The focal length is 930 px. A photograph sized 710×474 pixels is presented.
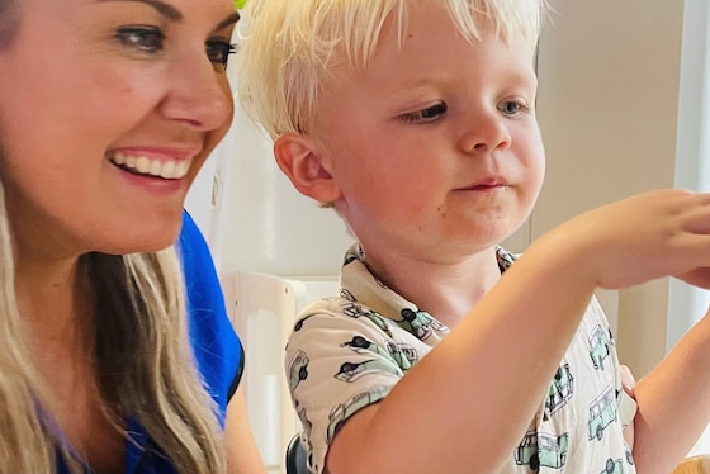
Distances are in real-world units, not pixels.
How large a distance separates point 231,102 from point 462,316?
0.19 meters

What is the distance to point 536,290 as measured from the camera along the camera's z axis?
1.28 ft

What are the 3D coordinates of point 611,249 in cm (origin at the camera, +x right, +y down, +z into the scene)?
(10, 0, 38)

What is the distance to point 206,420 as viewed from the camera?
0.62 metres

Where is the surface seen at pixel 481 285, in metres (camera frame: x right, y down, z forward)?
(0.08, 0.03, 0.59)

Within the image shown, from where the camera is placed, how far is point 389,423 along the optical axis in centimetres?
42

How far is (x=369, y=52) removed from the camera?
19.3 inches

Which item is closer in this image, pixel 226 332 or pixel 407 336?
pixel 407 336

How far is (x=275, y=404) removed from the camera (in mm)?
963

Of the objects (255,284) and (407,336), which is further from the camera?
(255,284)

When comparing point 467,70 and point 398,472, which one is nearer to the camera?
point 398,472

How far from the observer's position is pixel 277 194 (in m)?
1.07

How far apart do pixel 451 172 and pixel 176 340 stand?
0.80 feet

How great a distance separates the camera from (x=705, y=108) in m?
0.99

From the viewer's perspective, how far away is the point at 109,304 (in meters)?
0.59

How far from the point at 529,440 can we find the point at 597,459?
0.06m

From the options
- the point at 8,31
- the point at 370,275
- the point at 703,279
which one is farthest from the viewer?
the point at 370,275

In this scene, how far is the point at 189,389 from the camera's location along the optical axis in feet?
2.03

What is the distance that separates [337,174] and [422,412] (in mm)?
168

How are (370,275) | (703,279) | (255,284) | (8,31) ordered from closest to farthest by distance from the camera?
(703,279), (8,31), (370,275), (255,284)

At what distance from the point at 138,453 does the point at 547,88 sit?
0.73 metres

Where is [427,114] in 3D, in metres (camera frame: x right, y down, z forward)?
(0.04, -0.06, 0.49)

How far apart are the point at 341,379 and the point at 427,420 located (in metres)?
0.08
